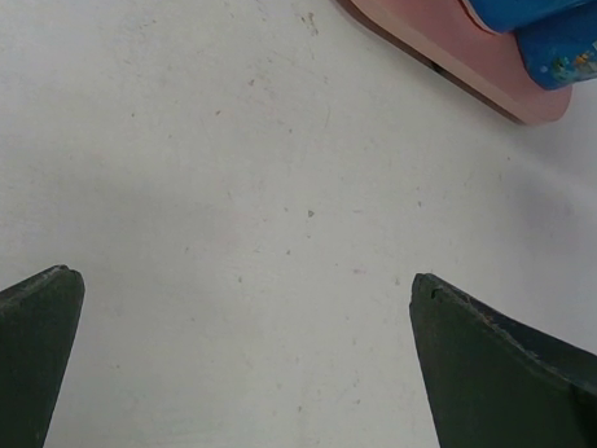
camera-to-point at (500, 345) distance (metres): 0.10
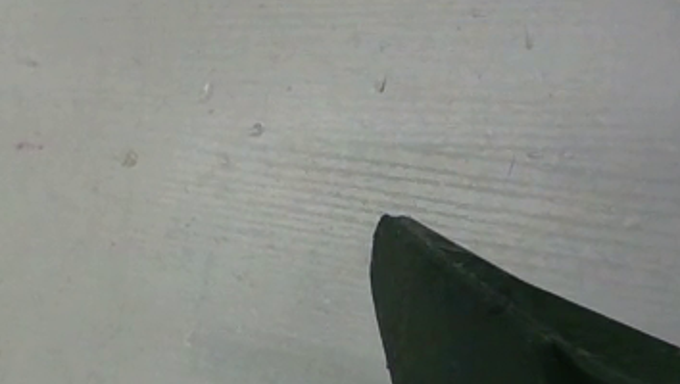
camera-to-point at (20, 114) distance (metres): 0.27
